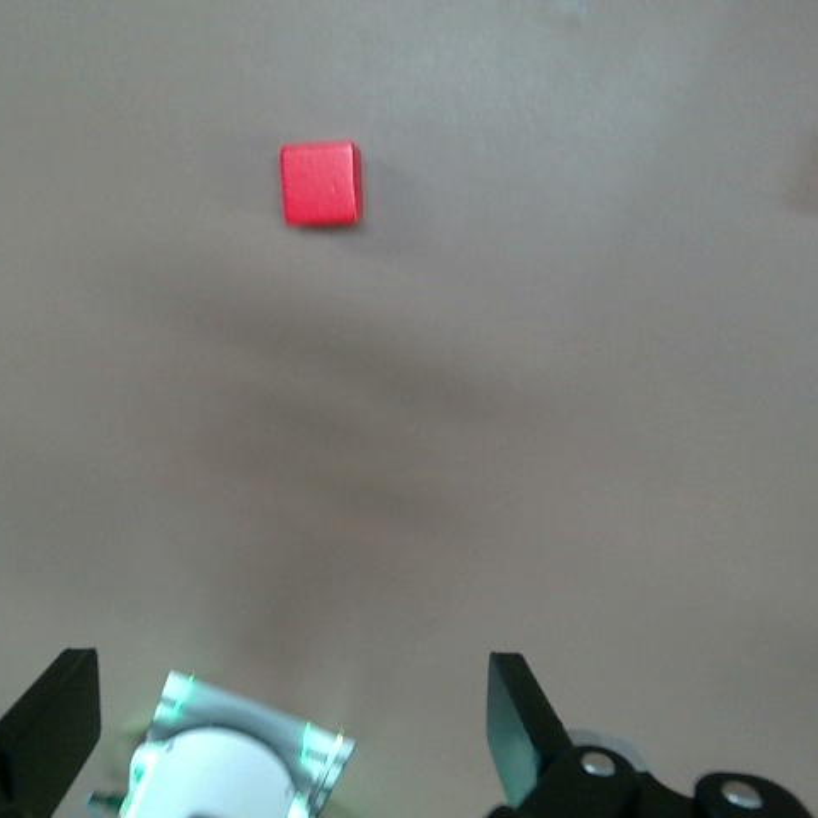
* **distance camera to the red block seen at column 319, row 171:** 17 in
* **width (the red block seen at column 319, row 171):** 2 in
